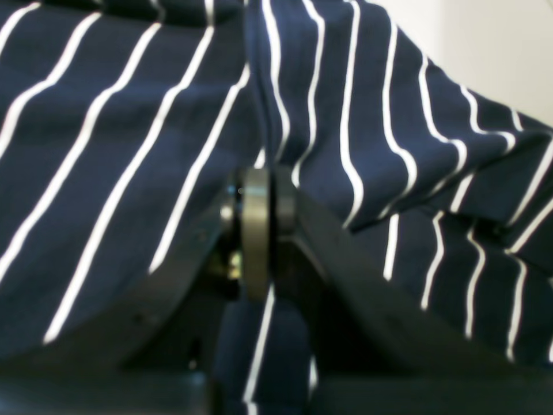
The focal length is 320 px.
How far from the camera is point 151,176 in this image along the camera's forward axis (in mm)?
137

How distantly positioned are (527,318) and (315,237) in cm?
16.8

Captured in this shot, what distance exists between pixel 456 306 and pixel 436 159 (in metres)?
0.07

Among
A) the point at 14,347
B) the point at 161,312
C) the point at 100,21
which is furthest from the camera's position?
the point at 100,21

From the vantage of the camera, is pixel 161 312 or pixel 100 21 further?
pixel 100 21

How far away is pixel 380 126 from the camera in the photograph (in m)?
0.17

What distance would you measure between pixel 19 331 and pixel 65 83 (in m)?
0.10

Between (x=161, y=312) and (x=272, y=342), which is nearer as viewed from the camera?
(x=161, y=312)

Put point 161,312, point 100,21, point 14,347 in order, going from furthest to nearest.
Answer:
point 100,21 → point 14,347 → point 161,312

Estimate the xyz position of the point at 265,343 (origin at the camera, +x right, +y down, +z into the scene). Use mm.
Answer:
(-5, 58, 134)

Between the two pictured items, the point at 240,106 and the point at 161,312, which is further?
the point at 240,106

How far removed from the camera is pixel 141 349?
1.93 inches

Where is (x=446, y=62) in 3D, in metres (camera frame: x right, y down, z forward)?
(0.117, -0.100, 0.221)

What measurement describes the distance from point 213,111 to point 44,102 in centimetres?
7.3

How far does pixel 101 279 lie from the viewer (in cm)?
12.2

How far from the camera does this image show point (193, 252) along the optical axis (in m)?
0.07

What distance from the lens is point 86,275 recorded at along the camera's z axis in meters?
0.12

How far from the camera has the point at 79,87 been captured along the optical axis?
13.9 centimetres

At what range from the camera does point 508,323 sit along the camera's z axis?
0.17 metres

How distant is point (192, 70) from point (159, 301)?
134 millimetres

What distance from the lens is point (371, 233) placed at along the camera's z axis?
6.16 inches

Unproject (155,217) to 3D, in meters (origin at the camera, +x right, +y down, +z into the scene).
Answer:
(-0.052, 0.004, 0.134)
